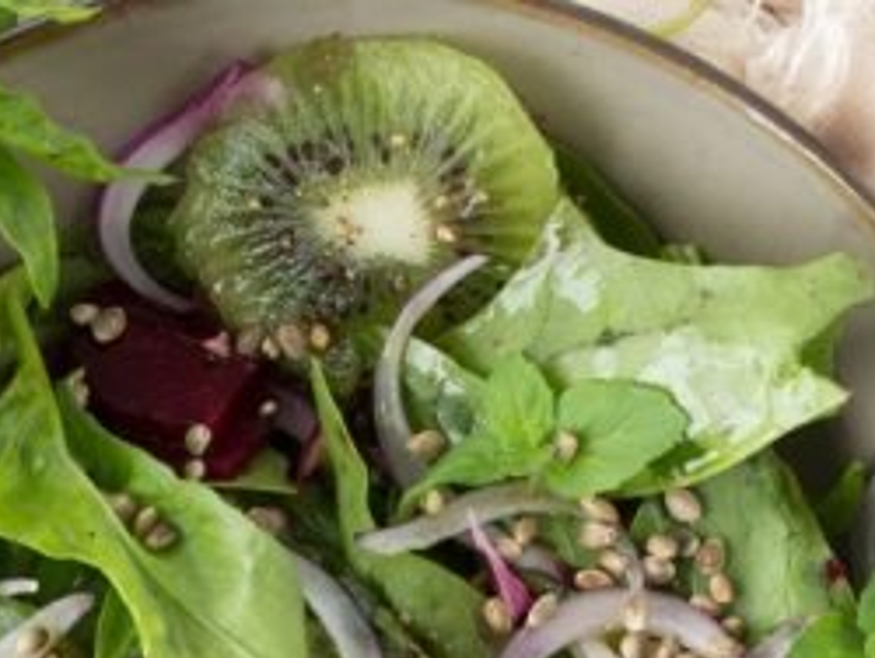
- the kiwi slice near (358, 194) grip opening: 4.7 cm
- spatial distance the green leaf near (166, 593) to the kiwi slice near (358, 194): 6.2 cm
- the green leaf near (166, 593) camera distance: 56.5 cm
- camera depth of the kiwi slice near (358, 194): 58.9 cm
